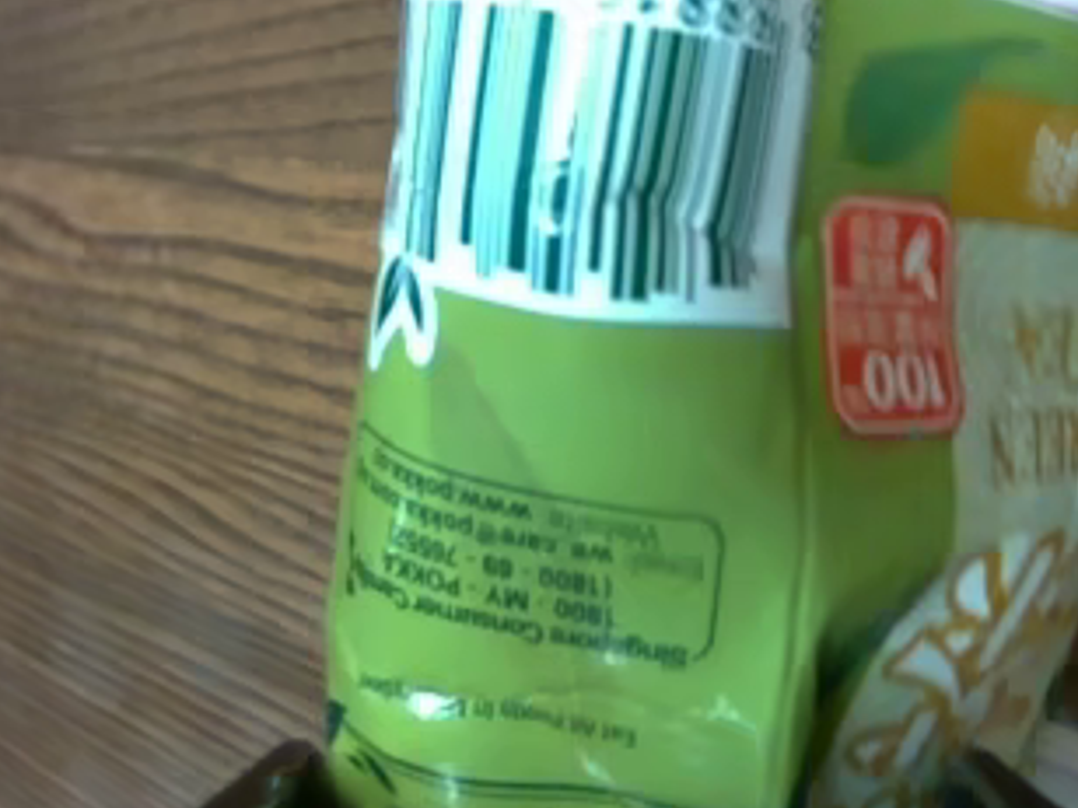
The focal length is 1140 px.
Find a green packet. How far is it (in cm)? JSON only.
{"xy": [820, 8], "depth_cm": 7.6}
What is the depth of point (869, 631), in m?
0.083
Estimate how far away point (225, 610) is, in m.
0.186
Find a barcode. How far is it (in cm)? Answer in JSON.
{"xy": [600, 106], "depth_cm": 6.8}
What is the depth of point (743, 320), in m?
0.073
